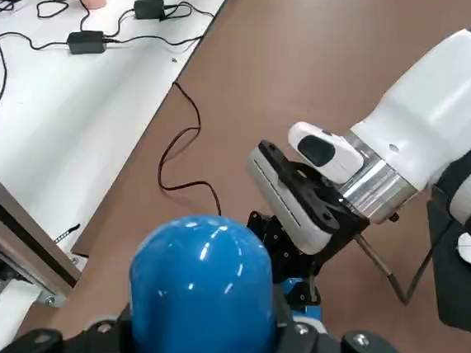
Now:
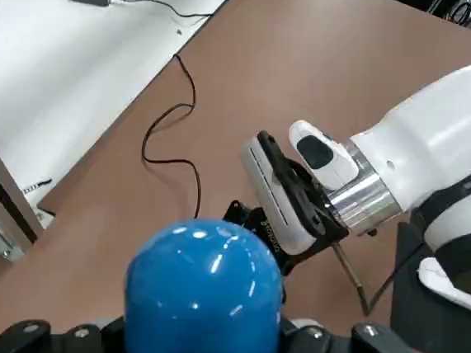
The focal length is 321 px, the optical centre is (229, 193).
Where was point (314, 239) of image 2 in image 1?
[330, 235]
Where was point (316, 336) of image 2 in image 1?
on the gripper
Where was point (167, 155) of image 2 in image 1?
[182, 180]
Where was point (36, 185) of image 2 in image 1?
[67, 232]
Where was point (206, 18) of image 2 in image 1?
[197, 41]
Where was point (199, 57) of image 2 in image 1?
[197, 80]
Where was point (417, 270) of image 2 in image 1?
[457, 249]
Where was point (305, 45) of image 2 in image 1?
[298, 45]
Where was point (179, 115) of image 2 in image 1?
[188, 139]
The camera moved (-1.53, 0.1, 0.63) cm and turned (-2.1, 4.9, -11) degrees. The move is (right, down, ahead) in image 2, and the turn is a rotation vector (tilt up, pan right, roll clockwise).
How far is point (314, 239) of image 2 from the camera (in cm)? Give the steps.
Match in image 1: (330, 235)
Lens distortion: small
With the camera's turn undone = (330, 235) rotated by (2.1, -4.9, 11) degrees = (292, 238)
Disparity in x = 292 - 314 = -22 px
Pixels from centre = 292 - 229 = 63 px
Depth = (focal length * move right - pixels from centre * move ahead) / disparity = (321 * (-1.53) - 63 * 0.63) / (-22) = (-491.13 - 39.69) / (-22) = -530.82 / (-22) = 24.1 cm
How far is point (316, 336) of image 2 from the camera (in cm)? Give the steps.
Match in image 1: it moves with the camera, so can't triangulate
Depth: about 10.1 cm
